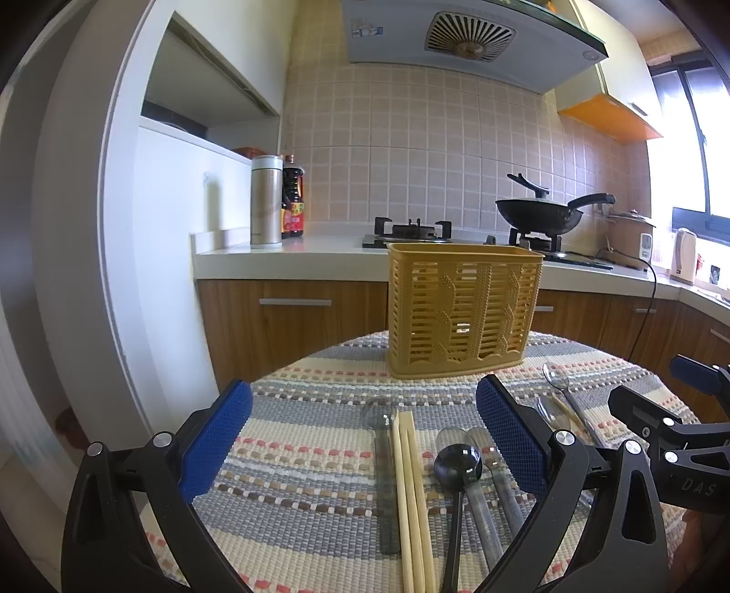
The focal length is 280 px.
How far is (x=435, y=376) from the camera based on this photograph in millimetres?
322

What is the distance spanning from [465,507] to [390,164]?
1.070 metres

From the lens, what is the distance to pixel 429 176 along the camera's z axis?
99.6cm

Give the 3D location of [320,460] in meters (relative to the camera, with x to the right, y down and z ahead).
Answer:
(-0.040, 0.142, 0.223)

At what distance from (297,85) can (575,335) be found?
1298 mm

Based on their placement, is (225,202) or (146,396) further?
(225,202)

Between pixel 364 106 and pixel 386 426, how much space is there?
109.8cm

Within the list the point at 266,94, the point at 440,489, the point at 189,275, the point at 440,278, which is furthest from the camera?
the point at 266,94

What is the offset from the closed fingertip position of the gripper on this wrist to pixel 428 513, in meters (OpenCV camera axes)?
(0.049, 0.126, 0.036)

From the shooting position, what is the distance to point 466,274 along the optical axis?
0.916 ft

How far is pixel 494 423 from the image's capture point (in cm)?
9.1

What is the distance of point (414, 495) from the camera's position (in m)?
0.181

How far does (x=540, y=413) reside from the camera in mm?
256

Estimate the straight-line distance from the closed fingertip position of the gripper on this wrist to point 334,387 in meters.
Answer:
0.214

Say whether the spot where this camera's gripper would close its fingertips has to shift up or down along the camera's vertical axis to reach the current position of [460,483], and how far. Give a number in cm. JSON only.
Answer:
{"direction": "down", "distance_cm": 10.9}

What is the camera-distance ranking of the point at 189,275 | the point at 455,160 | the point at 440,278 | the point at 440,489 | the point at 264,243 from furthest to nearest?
the point at 455,160, the point at 264,243, the point at 189,275, the point at 440,278, the point at 440,489

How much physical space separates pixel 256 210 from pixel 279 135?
1.953ft

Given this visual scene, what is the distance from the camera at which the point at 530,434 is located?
0.224ft

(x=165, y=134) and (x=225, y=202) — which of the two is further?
(x=225, y=202)

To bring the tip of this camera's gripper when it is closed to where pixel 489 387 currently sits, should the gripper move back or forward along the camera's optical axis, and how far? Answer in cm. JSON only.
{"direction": "back", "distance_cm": 3.3}

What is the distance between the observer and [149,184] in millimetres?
307

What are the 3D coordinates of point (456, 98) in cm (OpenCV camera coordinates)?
(37.5, -84.2, 88.4)

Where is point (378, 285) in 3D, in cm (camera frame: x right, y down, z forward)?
(2.4, -3.1, 51.2)

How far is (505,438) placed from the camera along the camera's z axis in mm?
81

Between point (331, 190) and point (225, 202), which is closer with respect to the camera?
point (225, 202)

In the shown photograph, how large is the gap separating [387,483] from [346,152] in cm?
106.0

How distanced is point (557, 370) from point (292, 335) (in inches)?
18.82
